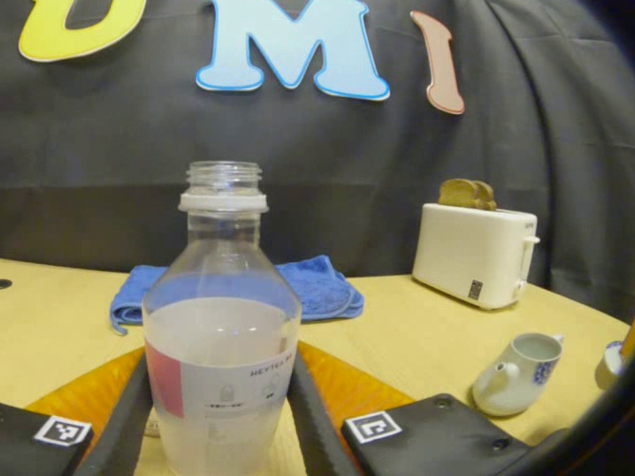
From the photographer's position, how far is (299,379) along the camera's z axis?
11.8 cm

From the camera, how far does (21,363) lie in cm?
16.9

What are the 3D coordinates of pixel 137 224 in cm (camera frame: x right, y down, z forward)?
(-31.4, -2.4, 46.6)

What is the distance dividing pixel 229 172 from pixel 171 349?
3.04 inches

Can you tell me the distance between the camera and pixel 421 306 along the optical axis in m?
0.496

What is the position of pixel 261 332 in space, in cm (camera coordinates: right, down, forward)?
(-1.7, 3.7, 10.1)

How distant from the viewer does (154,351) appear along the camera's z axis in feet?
0.314

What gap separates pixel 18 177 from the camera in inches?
13.96

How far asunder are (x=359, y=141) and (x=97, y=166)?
49.3 cm

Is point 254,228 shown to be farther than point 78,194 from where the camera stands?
No

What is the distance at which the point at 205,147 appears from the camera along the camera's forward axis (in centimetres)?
47.1

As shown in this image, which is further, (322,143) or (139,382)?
(322,143)

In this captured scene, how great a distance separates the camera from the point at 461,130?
2.122ft

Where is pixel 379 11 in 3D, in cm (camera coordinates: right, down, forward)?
(21.9, -58.6, 53.3)

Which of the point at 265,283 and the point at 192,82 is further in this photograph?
the point at 192,82

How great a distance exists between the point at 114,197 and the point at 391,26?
2.470 ft

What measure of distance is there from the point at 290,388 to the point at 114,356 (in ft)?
0.775

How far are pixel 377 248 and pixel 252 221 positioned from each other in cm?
53.7

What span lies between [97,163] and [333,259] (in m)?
0.491

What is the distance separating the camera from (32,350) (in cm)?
19.8

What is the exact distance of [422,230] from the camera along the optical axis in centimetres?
60.4
